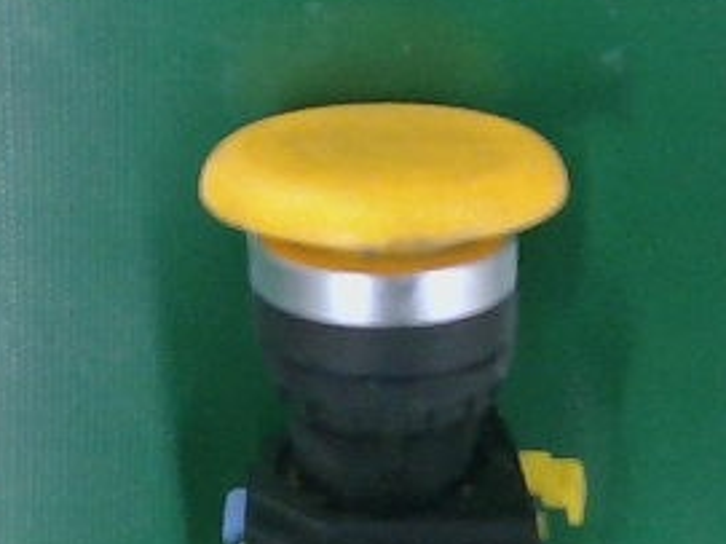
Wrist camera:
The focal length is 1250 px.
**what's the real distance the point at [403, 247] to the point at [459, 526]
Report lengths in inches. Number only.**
1.3

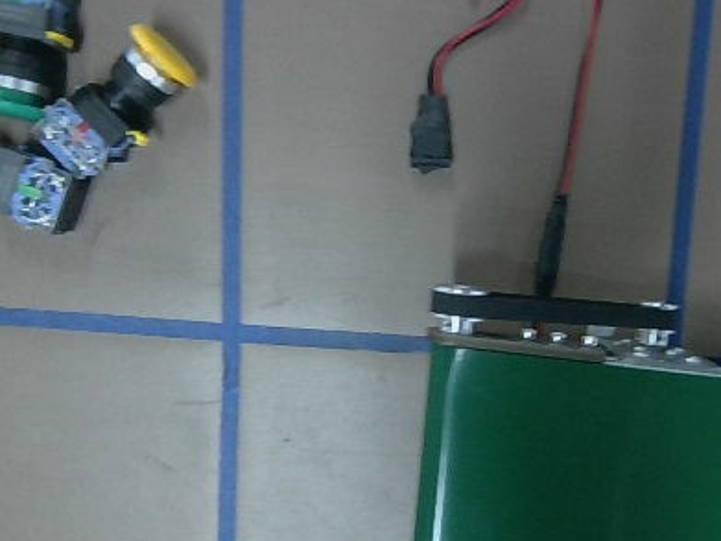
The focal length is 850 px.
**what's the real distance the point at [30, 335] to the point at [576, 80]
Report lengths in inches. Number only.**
12.6

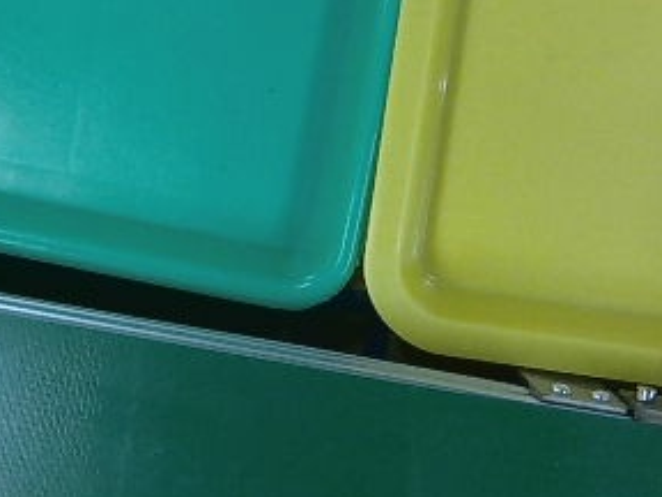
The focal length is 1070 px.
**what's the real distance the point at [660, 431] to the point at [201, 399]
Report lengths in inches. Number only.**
6.5

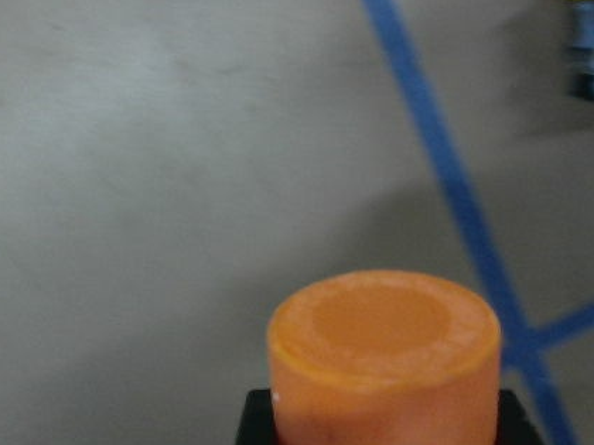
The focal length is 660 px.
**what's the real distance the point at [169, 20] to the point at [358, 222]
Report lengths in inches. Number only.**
3.5

